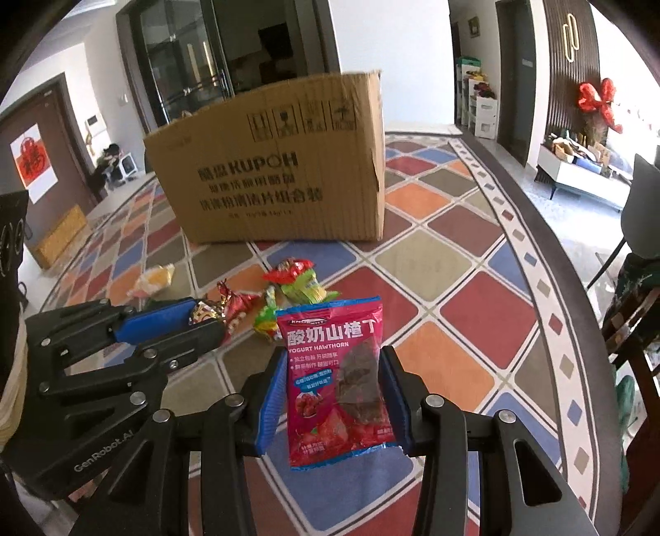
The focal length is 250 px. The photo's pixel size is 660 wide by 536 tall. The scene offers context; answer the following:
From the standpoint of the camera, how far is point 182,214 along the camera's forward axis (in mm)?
246

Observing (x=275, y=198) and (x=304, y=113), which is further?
(x=275, y=198)

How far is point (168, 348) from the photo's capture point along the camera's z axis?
0.318 ft

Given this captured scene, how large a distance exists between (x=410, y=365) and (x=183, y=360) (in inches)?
5.23

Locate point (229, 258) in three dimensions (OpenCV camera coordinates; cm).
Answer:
(-11.1, -2.8, 25.6)

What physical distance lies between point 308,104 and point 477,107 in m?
3.530

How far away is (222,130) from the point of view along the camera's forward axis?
16.6 cm

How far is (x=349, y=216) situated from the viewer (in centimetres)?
21.5

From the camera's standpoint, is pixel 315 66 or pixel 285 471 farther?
pixel 315 66

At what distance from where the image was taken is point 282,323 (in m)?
0.126

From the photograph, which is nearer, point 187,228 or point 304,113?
point 304,113

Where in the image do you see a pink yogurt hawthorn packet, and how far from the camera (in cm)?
(336, 379), 10.7 cm

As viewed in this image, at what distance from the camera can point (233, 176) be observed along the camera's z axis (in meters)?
0.200

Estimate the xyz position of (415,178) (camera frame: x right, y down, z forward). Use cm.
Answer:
(11.3, -14.6, 31.8)

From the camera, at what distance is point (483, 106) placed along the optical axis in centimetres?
222.2

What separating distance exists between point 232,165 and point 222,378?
17.4cm

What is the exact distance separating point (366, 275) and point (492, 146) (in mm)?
3323

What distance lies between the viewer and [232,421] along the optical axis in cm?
6.6
